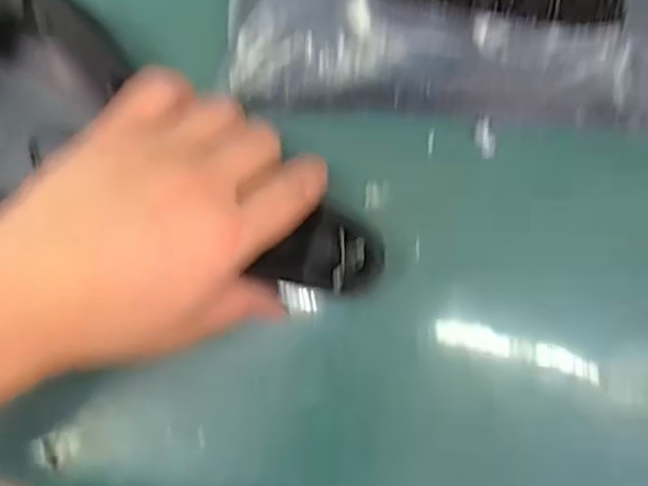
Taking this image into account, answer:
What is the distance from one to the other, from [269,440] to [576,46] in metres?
0.262

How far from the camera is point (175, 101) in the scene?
0.293 m

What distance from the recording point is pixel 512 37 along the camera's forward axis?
340 mm

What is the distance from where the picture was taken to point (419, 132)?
1.201 ft

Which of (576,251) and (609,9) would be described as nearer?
(609,9)

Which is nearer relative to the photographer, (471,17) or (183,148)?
(183,148)

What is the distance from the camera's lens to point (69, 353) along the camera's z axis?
0.261 meters

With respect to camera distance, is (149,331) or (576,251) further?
(576,251)

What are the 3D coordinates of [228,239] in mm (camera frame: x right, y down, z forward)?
(-40, -2, 280)

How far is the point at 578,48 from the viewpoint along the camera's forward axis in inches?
13.31

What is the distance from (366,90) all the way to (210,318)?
147 millimetres

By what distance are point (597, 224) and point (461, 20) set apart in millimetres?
138

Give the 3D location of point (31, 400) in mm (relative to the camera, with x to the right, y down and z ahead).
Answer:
(-159, 84, 375)

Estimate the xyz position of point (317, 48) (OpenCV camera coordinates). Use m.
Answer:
(-0.003, -0.104, 0.346)

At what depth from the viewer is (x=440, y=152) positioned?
0.373 meters

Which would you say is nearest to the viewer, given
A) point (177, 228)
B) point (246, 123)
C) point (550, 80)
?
point (177, 228)

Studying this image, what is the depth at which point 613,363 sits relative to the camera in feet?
1.222

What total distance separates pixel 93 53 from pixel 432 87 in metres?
0.176

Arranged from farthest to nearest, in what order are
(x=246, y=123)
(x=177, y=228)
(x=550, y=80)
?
(x=550, y=80) → (x=246, y=123) → (x=177, y=228)

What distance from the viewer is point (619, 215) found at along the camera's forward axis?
374 millimetres

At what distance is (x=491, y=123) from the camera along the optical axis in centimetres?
36.6

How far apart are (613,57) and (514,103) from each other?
5.5cm

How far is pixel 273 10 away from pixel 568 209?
0.196m
